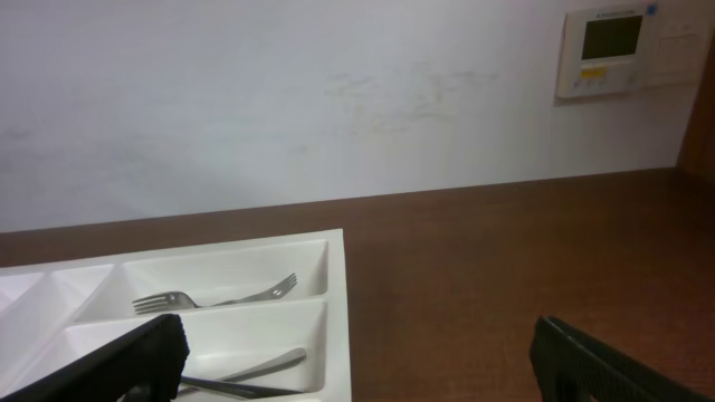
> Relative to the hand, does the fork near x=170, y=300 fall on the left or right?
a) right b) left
b) left
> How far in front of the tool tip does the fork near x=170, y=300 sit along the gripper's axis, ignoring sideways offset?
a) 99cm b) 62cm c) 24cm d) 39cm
c) 24cm
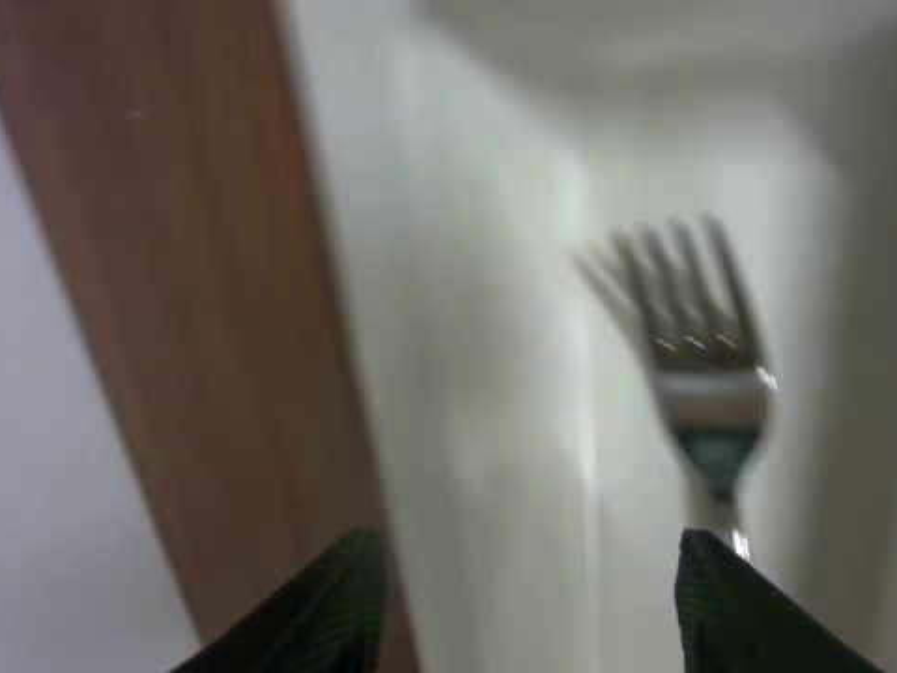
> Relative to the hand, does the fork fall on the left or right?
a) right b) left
a) right
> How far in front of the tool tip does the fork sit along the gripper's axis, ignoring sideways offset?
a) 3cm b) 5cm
b) 5cm
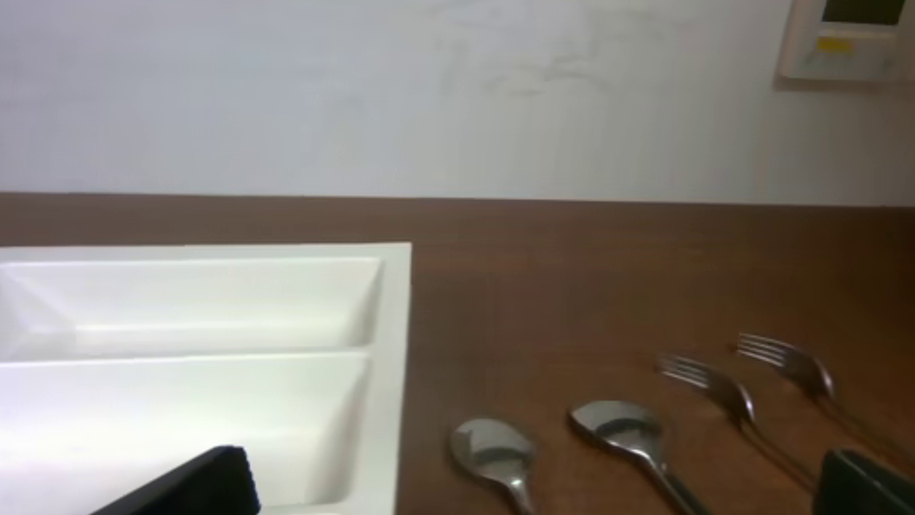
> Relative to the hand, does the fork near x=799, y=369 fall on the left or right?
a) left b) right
b) right
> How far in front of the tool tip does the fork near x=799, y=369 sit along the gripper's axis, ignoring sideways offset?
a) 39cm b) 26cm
b) 26cm
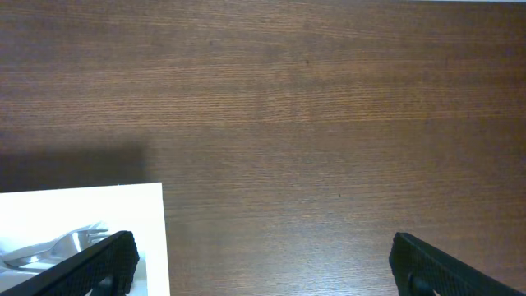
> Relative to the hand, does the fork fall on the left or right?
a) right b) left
b) left
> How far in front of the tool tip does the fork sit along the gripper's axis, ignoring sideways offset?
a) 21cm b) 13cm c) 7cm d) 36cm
b) 13cm
